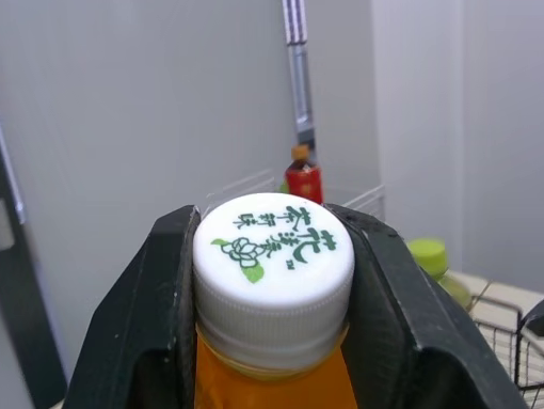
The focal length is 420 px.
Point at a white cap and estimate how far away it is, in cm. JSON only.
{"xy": [273, 253], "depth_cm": 7.6}
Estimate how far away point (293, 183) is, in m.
0.69
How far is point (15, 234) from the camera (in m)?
0.67
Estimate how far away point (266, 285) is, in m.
0.07
